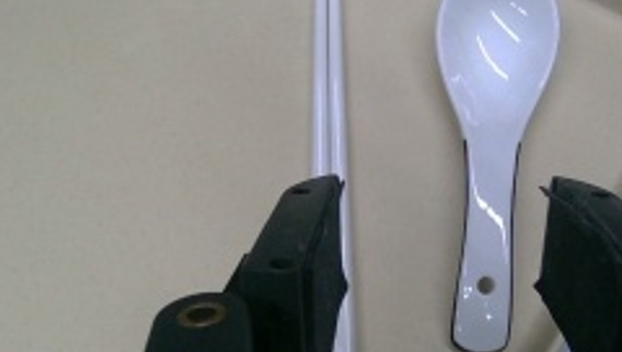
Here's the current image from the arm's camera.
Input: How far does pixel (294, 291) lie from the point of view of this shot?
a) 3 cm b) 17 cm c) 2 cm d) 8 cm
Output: d
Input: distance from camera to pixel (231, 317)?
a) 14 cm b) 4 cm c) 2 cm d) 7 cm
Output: d
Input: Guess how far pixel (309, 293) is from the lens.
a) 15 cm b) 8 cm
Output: b
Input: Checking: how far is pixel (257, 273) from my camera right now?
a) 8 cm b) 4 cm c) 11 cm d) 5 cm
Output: a
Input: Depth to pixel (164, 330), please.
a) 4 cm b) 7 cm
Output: b
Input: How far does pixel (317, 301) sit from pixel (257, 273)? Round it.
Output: 1 cm
